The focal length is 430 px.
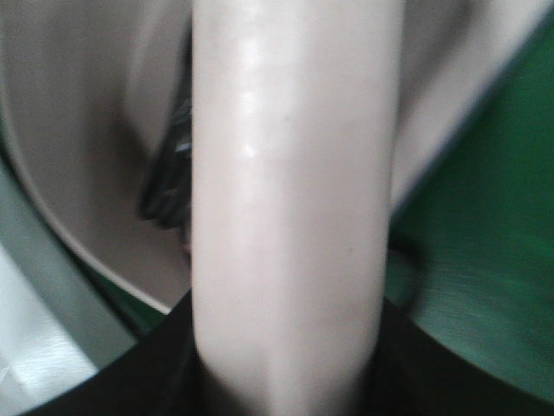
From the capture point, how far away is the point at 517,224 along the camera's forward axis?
0.19 meters

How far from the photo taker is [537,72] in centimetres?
17.7

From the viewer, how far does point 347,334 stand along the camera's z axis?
0.257 feet

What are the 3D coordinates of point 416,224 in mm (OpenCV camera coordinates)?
(67, 8, 208)

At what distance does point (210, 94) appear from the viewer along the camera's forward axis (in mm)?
82

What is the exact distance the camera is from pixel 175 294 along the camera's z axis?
0.21 metres

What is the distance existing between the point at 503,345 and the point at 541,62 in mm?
127

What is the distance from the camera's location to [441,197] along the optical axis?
20.1cm

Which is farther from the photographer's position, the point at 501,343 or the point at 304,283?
the point at 501,343

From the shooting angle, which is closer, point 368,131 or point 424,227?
point 368,131

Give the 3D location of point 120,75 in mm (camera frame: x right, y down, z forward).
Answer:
(-77, -65, 211)

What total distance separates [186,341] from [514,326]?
176mm

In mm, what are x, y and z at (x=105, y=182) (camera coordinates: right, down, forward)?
(-82, -12, 207)

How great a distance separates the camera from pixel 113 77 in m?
0.21

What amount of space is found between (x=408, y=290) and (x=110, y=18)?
19.1 centimetres

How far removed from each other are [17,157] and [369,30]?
151 millimetres

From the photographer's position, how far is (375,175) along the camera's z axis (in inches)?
3.24

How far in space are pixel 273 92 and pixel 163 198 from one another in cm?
12.2

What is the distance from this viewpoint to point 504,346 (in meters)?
0.20

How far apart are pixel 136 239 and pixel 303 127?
0.510 ft
